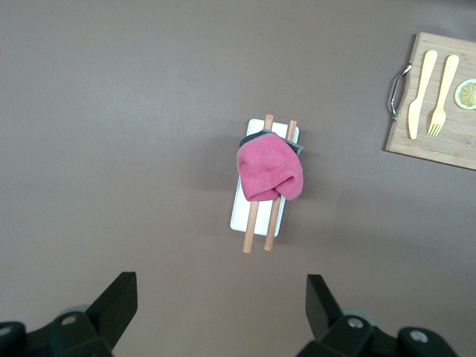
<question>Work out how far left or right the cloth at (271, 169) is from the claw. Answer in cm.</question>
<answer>Right 5.8 centimeters.</answer>
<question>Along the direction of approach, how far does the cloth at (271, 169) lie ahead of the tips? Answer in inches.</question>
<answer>Approx. 11.6 inches.</answer>
